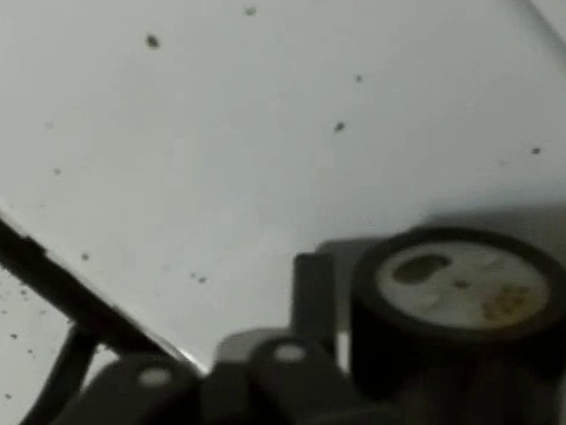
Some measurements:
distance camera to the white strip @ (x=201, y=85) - 0.156 meters
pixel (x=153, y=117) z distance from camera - 0.159 meters
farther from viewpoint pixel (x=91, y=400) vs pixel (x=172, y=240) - pixel (x=172, y=240)
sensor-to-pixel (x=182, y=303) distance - 0.178 meters
